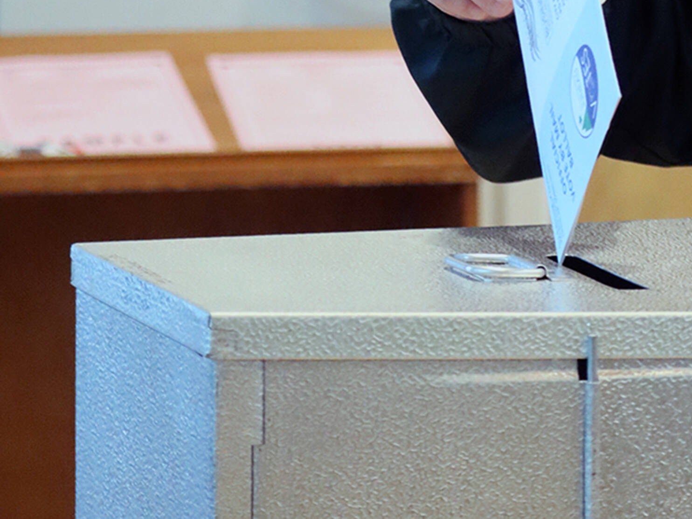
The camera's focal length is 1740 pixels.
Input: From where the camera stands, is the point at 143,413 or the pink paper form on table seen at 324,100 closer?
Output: The point at 143,413.
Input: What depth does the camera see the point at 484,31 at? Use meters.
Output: Approximately 0.797 m.
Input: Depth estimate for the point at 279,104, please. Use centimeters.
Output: Approximately 166.5 cm.
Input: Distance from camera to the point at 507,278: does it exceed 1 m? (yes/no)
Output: No.
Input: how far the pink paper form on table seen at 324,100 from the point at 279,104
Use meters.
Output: Approximately 0.045 m.
